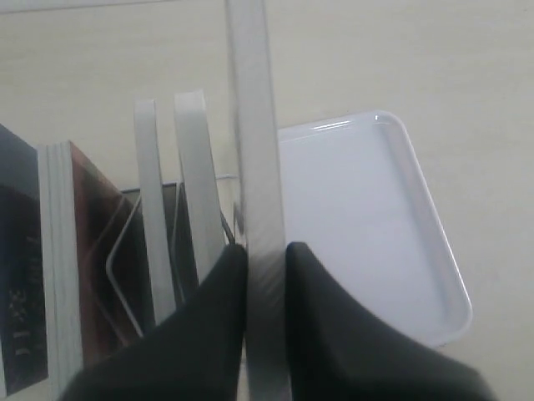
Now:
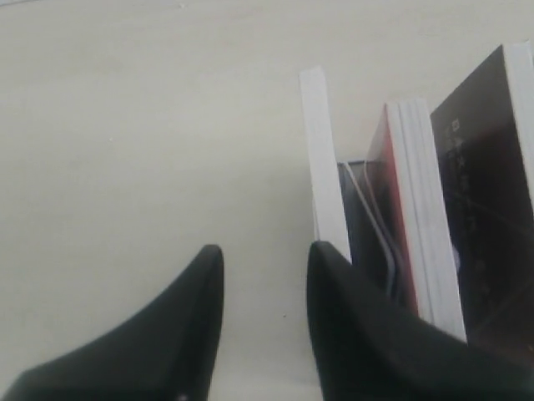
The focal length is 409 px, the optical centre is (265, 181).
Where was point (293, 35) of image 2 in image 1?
[68, 75]
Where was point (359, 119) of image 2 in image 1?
[129, 151]
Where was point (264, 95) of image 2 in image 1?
[37, 130]
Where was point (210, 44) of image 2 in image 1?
out of view
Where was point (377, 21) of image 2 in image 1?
[148, 66]
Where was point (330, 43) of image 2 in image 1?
[105, 84]
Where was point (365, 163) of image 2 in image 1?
[130, 191]
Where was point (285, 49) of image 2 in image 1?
[61, 87]
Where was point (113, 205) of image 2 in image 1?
out of view
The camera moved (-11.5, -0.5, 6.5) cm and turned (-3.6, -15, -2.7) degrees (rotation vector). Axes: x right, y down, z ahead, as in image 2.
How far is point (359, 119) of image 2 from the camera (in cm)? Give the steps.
Same point in image 1: (129, 151)
Lens distortion: small
Without the rotation = (129, 151) rotated by (3.6, 15, 2.7) degrees = (242, 123)
Disparity in x = 242 - 359 = -117 px
Pixels from centre = 242 - 265 = -23 px
Depth = (focal length × move right - pixels from centre × move ahead) / disparity = (409 × (-11.5) - (-23) × 6.5) / (-117) = (-4703.5 - (-149.5)) / (-117) = -4554 / (-117) = 38.9 cm
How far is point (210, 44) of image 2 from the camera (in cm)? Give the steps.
Same point in image 1: out of view, so can't triangulate
Estimated depth ≈ 43.6 cm
